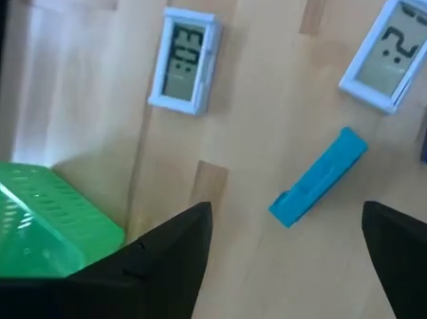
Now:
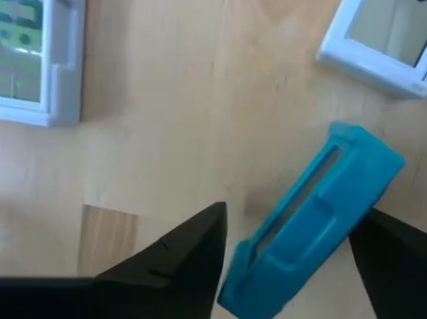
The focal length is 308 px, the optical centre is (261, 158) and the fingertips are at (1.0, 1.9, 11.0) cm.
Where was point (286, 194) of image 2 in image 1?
[313, 163]
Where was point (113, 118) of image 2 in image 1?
[223, 113]
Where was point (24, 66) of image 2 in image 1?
[185, 82]
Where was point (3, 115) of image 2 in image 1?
[173, 107]
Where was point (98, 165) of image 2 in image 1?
[211, 138]
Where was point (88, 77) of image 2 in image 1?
[213, 90]
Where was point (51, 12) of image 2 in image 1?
[203, 57]
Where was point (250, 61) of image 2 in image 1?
[301, 89]
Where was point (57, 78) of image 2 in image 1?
[201, 89]
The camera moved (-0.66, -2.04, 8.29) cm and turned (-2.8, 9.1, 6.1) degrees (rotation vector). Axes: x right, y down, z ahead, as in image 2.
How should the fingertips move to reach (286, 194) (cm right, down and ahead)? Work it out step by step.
Same point in image 1: (313, 163)
Lens distortion: small
Corrected for the turn = (313, 163) rotated by (2.8, -9.1, -6.1) degrees = (263, 145)
Disparity in y = 145 - 194 = -49 px
Pixels from centre = 145 - 158 = -13 px
Depth = (focal length * move down - pixels from centre * move ahead) / disparity = (308 * (-2.04) - (-13) * 8.29) / (-49) = (-628.32 - (-107.77)) / (-49) = -520.55 / (-49) = 10.6 cm
Right of the camera = (x - centre x) * depth / focal length = (286 - 261) * 10.6 / 308 = 0.9 cm
Down from the camera = (y - centre y) * depth / focal length = (194 - 158) * 10.6 / 308 = 1.2 cm
From the fingertips = (right, down, depth) - fingertips = (0.9, 1.2, 10.6) - (1.0, 1.9, 11.0) = (-0.1, -0.7, -0.4) cm
Between the fingers? yes
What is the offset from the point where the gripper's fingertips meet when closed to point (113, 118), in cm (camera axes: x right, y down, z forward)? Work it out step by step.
Same point in image 1: (223, 113)
Lens distortion: small
Corrected for the turn = (223, 113) rotated by (2.8, -9.1, -6.1) degrees = (166, 103)
Disparity in x = 166 - 113 = 53 px
Pixels from centre = 166 - 261 = -95 px
Depth = (focal length * move right - pixels from centre * move ahead) / disparity = (308 * (-0.66) - (-95) * 8.29) / 53 = (-203.28 - (-787.55)) / 53 = 584.27 / 53 = 11.0 cm
Right of the camera = (x - centre x) * depth / focal length = (113 - 261) * 11.0 / 308 = -5.3 cm
Down from the camera = (y - centre y) * depth / focal length = (118 - 158) * 11.0 / 308 = -1.4 cm
From the fingertips = (right, down, depth) - fingertips = (-5.3, -1.4, 11.0) - (1.0, 1.9, 11.0) = (-6.3, -3.3, 0.0) cm
Between the fingers? no
